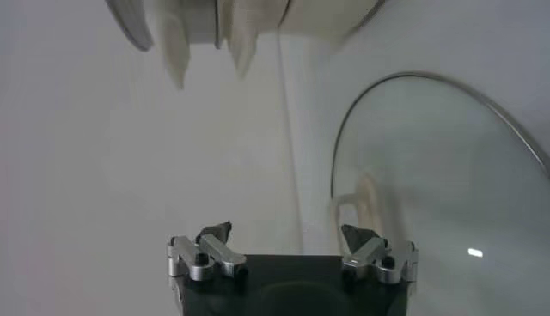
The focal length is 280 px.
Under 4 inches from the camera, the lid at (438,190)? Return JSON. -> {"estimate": false}
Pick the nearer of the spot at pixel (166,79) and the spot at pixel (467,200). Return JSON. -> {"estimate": "spot at pixel (467,200)"}
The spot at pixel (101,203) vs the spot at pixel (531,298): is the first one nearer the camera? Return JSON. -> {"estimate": false}
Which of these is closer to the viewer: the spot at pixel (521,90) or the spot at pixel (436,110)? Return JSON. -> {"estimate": "spot at pixel (521,90)"}
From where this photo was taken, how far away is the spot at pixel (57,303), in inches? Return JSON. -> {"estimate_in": 19.9}
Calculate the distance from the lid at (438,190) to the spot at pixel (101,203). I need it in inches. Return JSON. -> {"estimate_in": 21.5}
